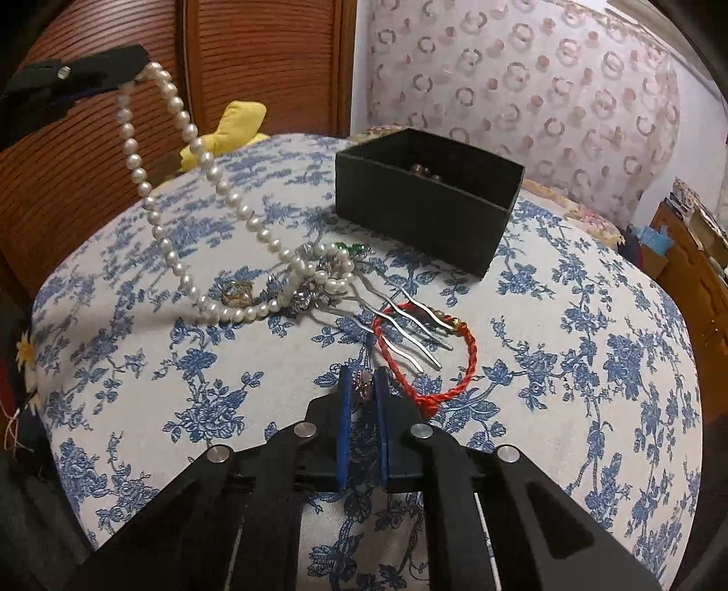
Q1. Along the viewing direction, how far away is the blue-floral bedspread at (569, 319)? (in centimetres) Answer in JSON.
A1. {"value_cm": 16.4}

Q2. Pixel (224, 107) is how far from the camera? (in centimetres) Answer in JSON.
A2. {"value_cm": 64.7}

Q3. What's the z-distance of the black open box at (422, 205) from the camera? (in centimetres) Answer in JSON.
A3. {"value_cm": 17.2}

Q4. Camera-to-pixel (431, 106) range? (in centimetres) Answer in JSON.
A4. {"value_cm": 160.7}

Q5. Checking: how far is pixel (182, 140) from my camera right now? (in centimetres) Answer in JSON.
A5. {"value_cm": 61.8}

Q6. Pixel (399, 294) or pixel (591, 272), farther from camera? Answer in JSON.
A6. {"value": "pixel (591, 272)"}

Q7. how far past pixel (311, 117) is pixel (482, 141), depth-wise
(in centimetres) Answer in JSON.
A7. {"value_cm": 60.6}

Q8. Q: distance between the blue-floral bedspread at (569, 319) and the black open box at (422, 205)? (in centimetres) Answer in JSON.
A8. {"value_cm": 13.5}

